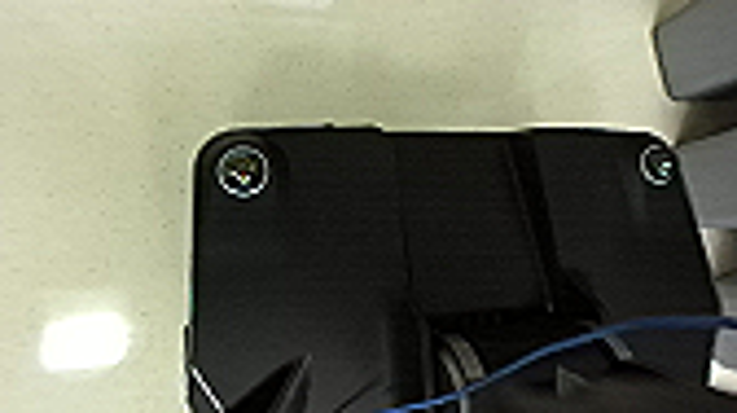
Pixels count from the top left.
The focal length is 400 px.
The photo places the point at (256, 147) at a depth of four hundred forty-two millimetres.
Of the point at (67, 98) and the point at (322, 366), the one with the larger depth is the point at (67, 98).
Along the camera's viewing axis, the point at (103, 318) is six hundred forty-six millimetres out.
Of the point at (357, 134) and the point at (296, 68), the one in front from the camera's view is the point at (357, 134).
As the crow flies, the point at (256, 147) to the point at (322, 366) is two hundred forty-four millimetres.
